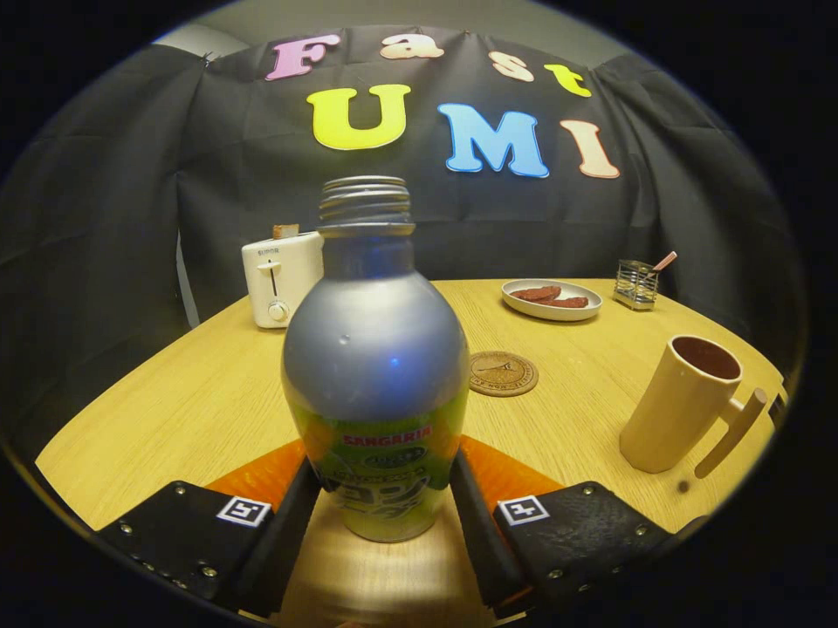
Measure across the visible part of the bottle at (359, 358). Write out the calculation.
True size: about 5.8 cm
Edge pixels: (283, 358), (468, 358)
Size in the image = 468 - 283 = 185 px
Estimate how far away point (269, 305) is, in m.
0.416
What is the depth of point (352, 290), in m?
0.081
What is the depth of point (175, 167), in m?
0.608
